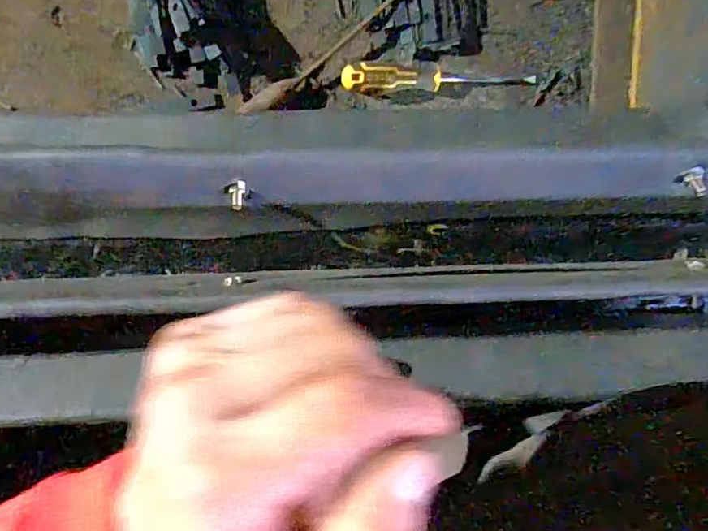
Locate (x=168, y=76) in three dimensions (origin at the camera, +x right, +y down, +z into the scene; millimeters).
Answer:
(-207, -209, 592)

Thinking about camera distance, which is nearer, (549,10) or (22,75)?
(22,75)

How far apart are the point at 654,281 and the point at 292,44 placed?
42.5cm

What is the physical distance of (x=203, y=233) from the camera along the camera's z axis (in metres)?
0.37

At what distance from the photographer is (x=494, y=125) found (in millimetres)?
652

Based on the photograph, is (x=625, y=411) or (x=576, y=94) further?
(x=576, y=94)

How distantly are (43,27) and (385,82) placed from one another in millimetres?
372

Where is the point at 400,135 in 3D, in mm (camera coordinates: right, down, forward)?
(52, -147, 625)

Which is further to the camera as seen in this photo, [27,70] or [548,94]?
[548,94]

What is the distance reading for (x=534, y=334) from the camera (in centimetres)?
45.8

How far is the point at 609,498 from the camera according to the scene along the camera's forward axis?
330 millimetres

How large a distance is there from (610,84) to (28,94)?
2.134 feet

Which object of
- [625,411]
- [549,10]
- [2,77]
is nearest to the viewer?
[625,411]

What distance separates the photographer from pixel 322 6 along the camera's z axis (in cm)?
60.0

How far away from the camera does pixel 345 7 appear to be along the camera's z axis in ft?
1.97

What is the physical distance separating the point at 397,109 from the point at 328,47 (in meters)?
0.10

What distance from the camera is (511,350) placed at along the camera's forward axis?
18.18 inches

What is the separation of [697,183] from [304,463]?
33.7cm

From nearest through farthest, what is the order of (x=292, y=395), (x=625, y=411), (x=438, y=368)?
(x=292, y=395) < (x=625, y=411) < (x=438, y=368)

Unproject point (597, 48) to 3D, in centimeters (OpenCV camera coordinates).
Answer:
(27.7, -24.8, 64.8)

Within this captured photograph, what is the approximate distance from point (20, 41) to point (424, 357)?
1.749 feet

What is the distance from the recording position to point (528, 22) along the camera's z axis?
2.088 ft

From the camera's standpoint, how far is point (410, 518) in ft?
0.47
